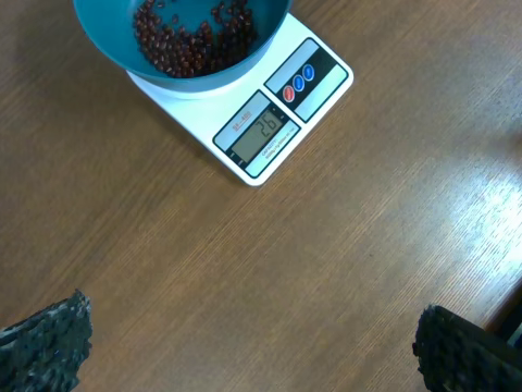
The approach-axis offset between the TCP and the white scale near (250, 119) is 262 millimetres.
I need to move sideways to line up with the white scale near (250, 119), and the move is 8 millimetres left.
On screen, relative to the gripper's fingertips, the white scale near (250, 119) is higher.
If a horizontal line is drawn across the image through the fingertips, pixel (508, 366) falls below it.
